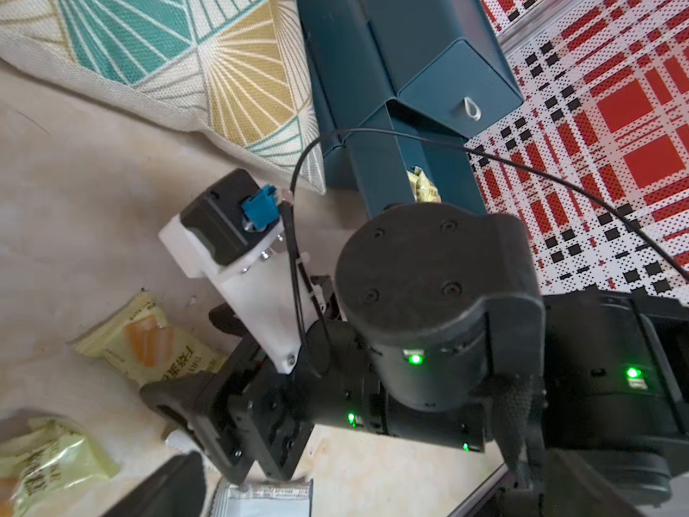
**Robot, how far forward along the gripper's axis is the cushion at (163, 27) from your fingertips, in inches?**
7.8 inches

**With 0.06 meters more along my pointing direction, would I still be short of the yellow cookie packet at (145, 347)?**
Yes

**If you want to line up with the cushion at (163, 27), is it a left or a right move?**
Left

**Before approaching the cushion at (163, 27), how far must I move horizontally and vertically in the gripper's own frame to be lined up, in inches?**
Left by 4.9 inches, up by 4.2 inches

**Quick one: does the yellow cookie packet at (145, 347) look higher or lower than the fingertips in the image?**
Higher

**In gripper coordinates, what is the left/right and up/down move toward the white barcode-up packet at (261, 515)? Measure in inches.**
Left by 2.9 inches, down by 6.6 inches

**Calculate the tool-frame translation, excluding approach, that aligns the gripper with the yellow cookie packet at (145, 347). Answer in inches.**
Left by 6.0 inches, down by 2.8 inches

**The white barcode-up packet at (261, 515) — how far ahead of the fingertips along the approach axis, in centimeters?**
8.9 centimeters

